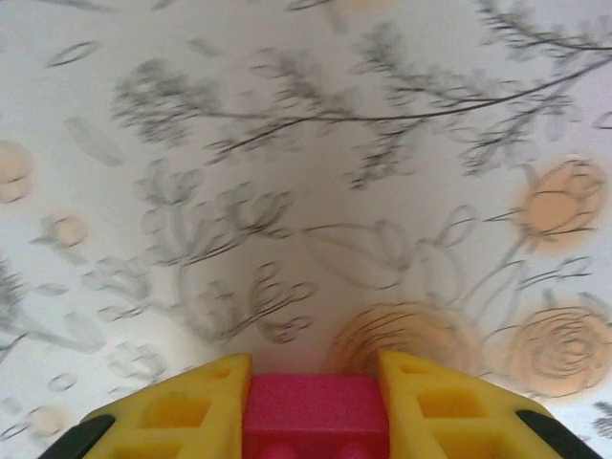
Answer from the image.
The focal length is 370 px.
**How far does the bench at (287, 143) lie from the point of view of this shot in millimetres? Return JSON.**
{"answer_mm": 84}

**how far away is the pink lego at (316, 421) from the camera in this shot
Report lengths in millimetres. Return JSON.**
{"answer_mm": 77}

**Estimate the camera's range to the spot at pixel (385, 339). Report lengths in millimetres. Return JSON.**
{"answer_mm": 94}

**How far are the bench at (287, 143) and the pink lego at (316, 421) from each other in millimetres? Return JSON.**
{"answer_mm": 59}

